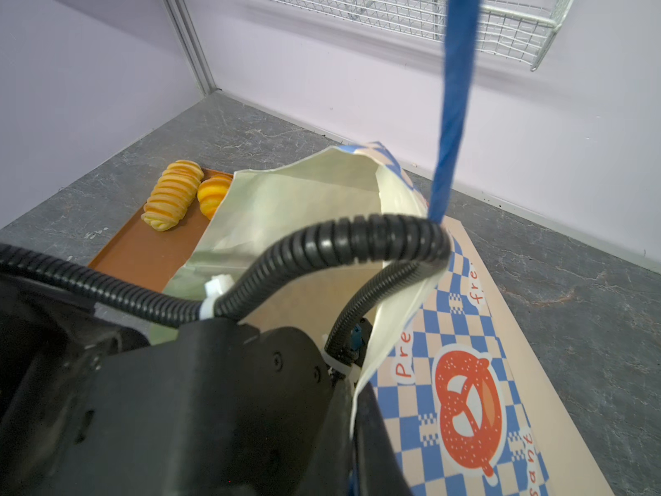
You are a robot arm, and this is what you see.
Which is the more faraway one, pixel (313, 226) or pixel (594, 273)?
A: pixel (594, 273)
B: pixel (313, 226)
A: pixel (594, 273)
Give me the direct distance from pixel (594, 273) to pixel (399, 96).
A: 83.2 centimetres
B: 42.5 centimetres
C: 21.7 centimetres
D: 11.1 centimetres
B: 42.5 centimetres
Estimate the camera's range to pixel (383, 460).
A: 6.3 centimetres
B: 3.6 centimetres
A: 6.3 centimetres
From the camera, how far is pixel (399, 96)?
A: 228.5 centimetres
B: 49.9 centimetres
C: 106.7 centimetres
B: 49.9 centimetres
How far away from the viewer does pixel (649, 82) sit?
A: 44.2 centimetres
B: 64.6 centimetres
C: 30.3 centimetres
C: 30.3 centimetres
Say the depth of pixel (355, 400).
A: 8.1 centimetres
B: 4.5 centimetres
A: 8.1 centimetres
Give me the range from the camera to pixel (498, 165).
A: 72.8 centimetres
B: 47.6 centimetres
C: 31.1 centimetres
B: 47.6 centimetres
